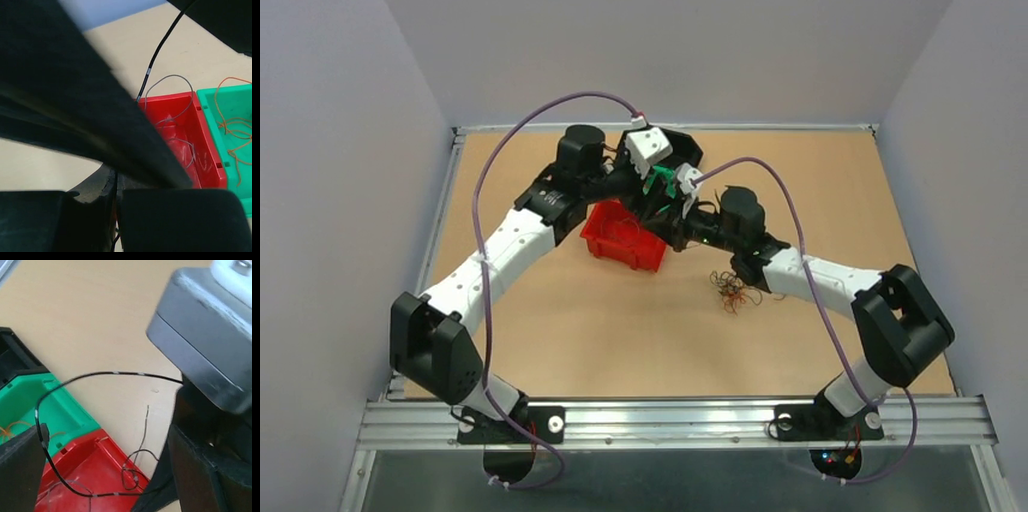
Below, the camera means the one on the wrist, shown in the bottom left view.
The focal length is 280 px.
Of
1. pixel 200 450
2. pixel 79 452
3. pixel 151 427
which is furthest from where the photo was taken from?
pixel 151 427

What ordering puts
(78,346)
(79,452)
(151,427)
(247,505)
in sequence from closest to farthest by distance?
(247,505)
(79,452)
(151,427)
(78,346)

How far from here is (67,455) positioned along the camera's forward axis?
13.05 inches

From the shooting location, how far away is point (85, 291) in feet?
1.702

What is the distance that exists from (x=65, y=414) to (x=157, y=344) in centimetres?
31.5

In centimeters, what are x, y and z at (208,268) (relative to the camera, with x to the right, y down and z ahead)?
(2.5, -3.5, 8.6)

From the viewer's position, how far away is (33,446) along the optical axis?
12.0 cm

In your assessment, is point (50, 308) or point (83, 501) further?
point (50, 308)

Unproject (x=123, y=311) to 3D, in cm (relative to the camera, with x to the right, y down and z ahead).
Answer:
(-0.5, -13.1, 49.5)

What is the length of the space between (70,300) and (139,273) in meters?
0.139

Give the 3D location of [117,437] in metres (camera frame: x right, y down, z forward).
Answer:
(-0.014, 0.077, 0.409)

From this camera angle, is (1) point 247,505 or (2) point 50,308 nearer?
(1) point 247,505

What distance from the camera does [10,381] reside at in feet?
1.211

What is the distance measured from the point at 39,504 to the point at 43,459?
28.3cm

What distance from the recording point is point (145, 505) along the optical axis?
185 millimetres

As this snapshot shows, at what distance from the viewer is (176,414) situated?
147 mm

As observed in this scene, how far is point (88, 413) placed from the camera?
1.283 feet

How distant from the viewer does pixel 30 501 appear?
0.375 feet

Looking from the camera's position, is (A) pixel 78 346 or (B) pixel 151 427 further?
(A) pixel 78 346

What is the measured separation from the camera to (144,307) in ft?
1.627

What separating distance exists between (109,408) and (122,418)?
1.01 inches

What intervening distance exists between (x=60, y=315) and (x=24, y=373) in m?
0.165

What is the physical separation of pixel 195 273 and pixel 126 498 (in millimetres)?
345
